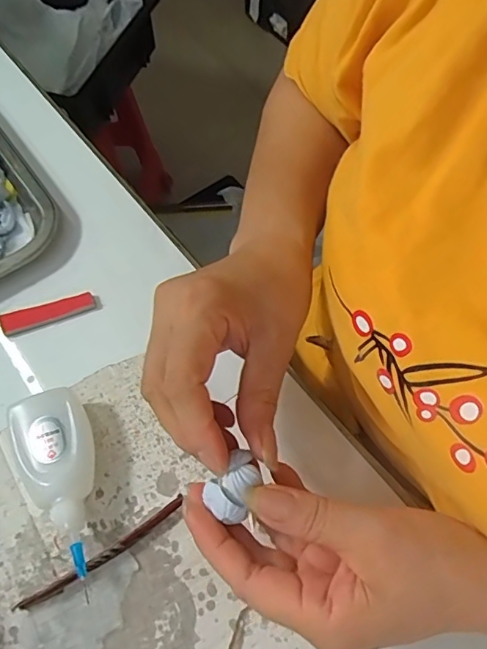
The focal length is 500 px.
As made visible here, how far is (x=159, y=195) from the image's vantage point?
1505 millimetres

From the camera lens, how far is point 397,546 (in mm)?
187

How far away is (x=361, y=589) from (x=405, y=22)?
237mm

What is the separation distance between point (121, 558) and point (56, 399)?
0.098 m

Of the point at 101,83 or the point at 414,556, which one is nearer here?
the point at 414,556

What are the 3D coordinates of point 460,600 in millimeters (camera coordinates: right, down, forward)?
(87, 110, 190)

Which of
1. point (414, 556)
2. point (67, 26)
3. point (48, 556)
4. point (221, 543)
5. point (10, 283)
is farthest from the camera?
point (67, 26)

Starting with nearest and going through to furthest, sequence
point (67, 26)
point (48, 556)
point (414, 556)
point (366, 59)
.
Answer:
point (414, 556)
point (366, 59)
point (48, 556)
point (67, 26)

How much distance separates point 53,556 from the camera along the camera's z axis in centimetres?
27.4

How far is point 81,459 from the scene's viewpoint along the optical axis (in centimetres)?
27.7

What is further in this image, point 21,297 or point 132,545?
point 21,297

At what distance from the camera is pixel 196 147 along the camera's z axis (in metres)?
1.694

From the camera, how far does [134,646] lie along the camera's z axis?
0.247 m

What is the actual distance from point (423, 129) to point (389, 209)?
3.2 cm

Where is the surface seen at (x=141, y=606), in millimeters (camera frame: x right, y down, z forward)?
(-54, 150, 256)

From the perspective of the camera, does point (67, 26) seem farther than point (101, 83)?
Yes

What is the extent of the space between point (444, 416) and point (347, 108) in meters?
0.178

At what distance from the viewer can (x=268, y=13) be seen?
1792mm

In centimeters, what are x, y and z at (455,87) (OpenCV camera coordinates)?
(7.9, -8.8, 19.0)

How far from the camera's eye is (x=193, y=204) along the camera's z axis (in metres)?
1.070

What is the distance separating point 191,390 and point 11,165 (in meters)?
0.291

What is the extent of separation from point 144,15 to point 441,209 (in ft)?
2.954

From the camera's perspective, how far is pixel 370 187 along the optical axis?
212 millimetres
